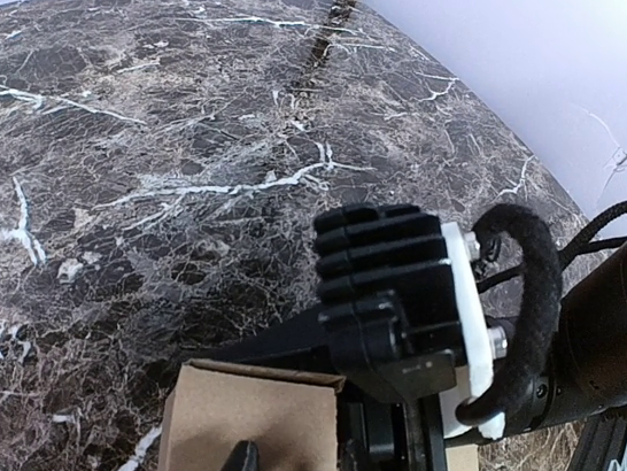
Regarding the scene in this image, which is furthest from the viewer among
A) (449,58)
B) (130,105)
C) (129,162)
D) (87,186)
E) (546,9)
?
(449,58)

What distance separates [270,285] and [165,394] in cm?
9.1

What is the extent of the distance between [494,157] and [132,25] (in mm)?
454

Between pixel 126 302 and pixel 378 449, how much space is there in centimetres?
15.0

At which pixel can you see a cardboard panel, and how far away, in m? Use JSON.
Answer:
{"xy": [248, 425], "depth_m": 0.101}

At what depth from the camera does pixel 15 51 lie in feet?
0.86

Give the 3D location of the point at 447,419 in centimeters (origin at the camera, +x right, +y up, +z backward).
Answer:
(4.8, -6.4, -12.3)

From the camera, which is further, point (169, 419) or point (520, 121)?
point (520, 121)

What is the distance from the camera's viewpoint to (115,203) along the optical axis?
0.739 ft

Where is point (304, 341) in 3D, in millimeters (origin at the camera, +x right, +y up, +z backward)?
(-3, -35, -128)

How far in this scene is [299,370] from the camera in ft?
0.39

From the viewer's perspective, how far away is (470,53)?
0.62m

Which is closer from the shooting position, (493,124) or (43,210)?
(43,210)

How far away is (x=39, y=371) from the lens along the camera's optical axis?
15.4 centimetres

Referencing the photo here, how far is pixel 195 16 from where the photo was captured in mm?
394

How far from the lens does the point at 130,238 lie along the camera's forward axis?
21.7 cm

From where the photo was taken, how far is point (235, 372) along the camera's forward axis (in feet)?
0.36

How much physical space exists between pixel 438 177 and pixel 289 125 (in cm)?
15.6
